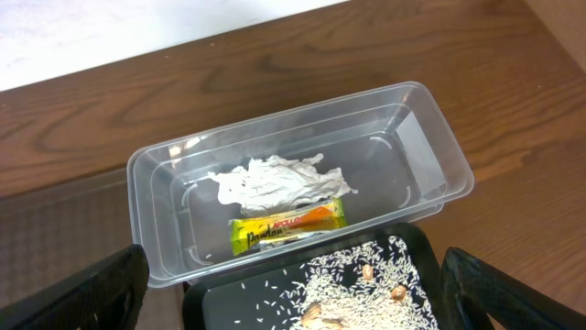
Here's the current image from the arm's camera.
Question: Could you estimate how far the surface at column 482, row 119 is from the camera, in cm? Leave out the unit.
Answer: 43.3

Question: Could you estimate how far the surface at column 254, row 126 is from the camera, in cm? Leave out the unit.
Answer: 31.6

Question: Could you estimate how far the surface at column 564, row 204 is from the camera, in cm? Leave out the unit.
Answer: 39.0

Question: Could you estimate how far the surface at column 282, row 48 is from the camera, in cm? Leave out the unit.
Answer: 47.1

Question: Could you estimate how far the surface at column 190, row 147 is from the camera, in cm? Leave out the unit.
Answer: 31.2

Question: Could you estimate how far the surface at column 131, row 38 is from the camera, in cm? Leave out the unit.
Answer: 43.0

